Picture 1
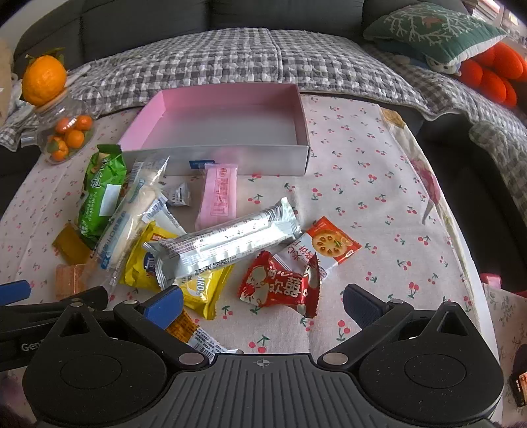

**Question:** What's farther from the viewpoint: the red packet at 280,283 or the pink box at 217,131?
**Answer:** The pink box.

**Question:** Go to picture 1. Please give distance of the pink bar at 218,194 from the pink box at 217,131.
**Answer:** Around 16.4 cm.

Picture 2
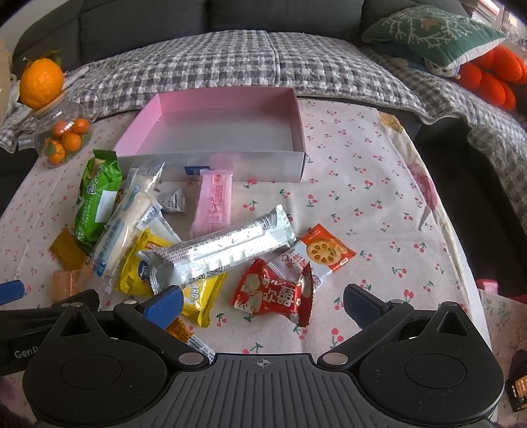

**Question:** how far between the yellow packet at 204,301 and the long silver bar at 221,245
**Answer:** Around 5.1 cm.

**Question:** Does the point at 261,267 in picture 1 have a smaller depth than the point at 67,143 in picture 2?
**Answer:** Yes.

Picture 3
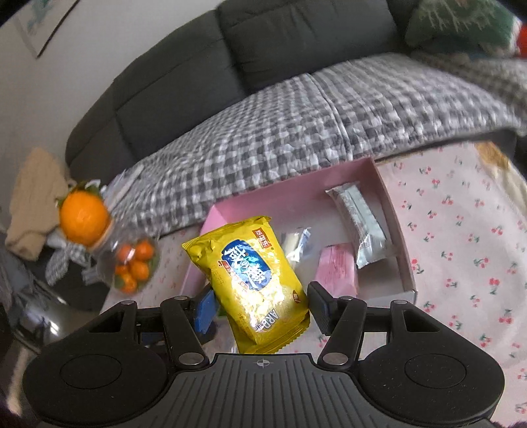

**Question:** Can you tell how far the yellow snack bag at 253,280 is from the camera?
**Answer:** Around 12.7 cm.

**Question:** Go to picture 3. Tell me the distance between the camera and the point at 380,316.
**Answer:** Around 8.1 cm.

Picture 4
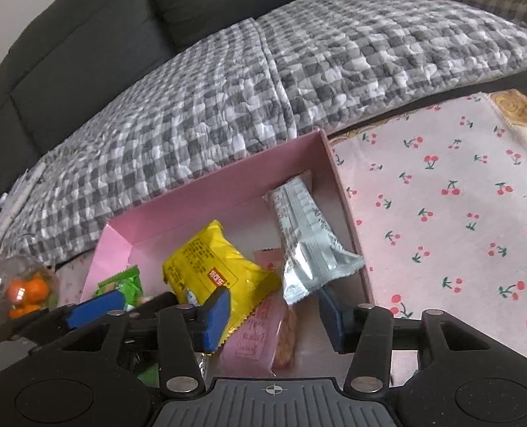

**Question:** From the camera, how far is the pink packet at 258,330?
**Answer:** Around 17.5 cm.

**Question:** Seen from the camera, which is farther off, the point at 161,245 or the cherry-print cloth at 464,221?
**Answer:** The point at 161,245.

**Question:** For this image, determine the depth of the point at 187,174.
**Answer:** Around 31.3 cm.

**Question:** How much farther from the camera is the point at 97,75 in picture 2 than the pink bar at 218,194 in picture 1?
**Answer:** 27.1 cm.

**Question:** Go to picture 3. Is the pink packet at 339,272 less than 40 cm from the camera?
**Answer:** Yes.

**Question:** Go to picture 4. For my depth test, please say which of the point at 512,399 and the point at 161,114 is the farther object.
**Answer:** The point at 161,114.

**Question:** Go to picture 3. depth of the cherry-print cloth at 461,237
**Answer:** Around 19.8 cm.

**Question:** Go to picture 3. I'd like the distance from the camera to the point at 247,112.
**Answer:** Around 60.6 cm.

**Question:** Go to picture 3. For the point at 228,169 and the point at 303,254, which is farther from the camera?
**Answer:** The point at 228,169.

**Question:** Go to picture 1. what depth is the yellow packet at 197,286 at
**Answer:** Around 19.2 cm.

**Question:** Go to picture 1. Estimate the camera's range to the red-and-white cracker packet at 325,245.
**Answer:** Around 22.5 cm.

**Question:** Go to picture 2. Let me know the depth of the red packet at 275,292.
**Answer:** Around 18.4 cm.

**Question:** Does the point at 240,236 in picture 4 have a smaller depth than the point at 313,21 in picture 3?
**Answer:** Yes.

